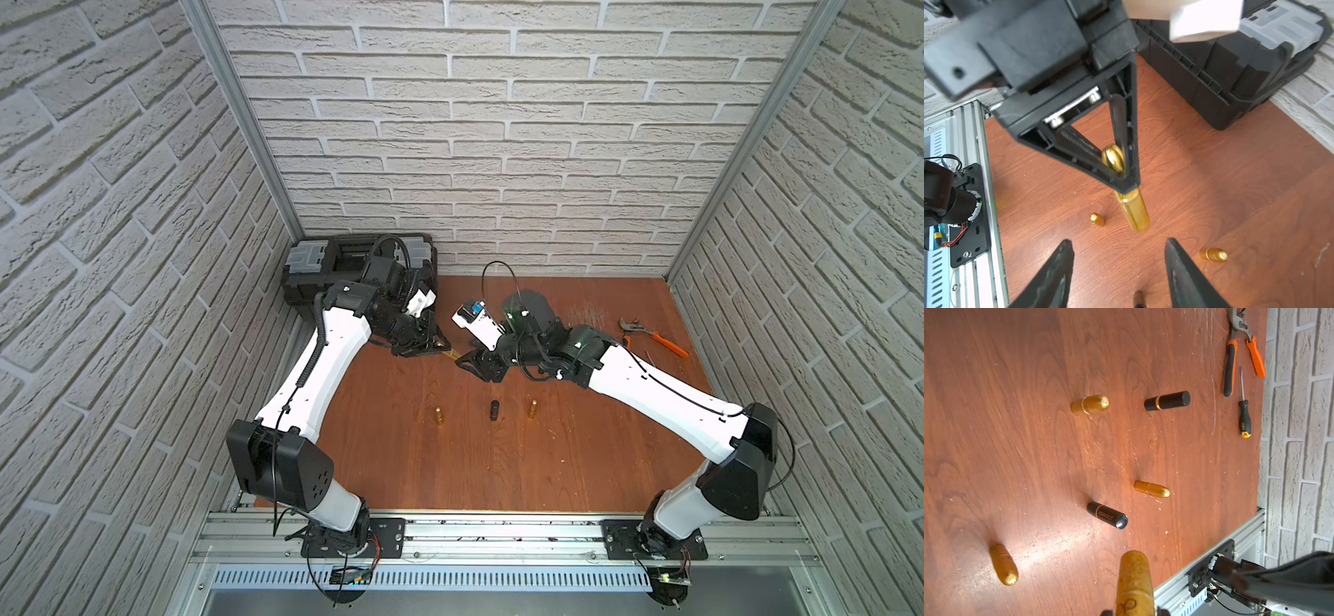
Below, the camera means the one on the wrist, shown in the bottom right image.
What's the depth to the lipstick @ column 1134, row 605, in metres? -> 0.08 metres
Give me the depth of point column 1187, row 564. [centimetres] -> 51 centimetres
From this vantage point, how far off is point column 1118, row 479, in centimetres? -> 38 centimetres
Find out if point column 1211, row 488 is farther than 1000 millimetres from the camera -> No
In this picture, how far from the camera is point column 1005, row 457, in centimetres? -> 28 centimetres
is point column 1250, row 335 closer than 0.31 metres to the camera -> No
